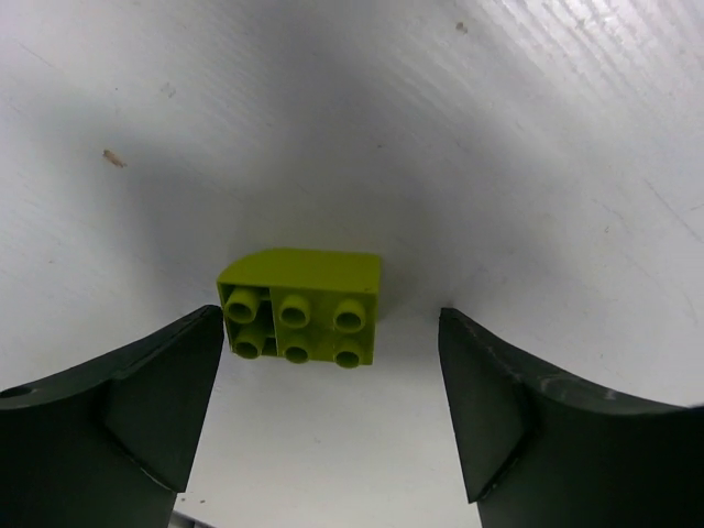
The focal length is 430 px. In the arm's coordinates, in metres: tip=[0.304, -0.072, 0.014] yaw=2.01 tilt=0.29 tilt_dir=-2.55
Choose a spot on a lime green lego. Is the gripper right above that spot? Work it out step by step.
Lime green lego: at (297, 305)
Spot straight below the gripper: (328, 316)
Gap right in the image ≈ -0.006 m
Gap up in the image ≈ 0.020 m
Image right, in the arm's axes = (cos(yaw), sin(yaw)) = (cos(2.01), sin(2.01)) = (-0.425, 0.905)
Image up, in the arm's axes = (-sin(yaw), cos(yaw)) = (-0.905, -0.425)
Move = gap right × image right + gap up × image up = -0.006 × (-0.425, 0.905) + 0.020 × (-0.905, -0.425) = (-0.016, -0.014) m
Target = tip + move = (0.304, -0.072) + (-0.016, -0.014) = (0.288, -0.086) m
Distance to move = √((-0.016)² + (-0.014)²) = 0.021 m
Lined up (within 0.02 m)? 0.021 ≥ 0.02, so no
